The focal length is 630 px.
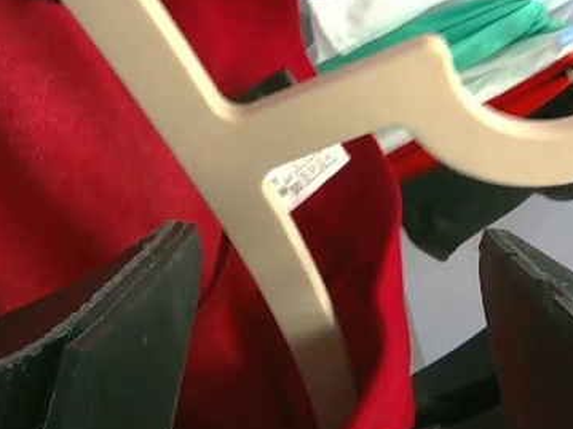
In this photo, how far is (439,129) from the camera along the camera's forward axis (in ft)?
0.448

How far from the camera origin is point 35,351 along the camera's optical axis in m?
0.079

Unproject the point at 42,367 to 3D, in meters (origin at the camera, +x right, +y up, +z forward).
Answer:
(-0.028, -0.018, 0.077)

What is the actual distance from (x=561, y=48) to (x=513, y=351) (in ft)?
1.638

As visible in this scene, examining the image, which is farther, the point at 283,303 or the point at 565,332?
the point at 283,303

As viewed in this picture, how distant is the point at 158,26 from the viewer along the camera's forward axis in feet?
0.408

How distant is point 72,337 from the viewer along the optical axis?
0.088m

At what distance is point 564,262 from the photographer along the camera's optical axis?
31.30 inches

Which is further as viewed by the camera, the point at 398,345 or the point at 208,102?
the point at 398,345

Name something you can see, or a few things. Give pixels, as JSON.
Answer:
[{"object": "hanger", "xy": [460, 131]}, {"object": "skirt", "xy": [80, 96]}]

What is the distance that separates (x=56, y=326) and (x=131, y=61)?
0.059 metres

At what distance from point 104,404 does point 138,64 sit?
0.066 m

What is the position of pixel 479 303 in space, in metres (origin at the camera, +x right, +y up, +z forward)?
(0.270, -0.125, 0.865)

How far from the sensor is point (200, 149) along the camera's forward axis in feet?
0.458

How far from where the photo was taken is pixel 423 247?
2.088ft

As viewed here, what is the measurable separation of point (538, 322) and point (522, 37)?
509 millimetres

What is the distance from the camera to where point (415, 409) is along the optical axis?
22.5 cm
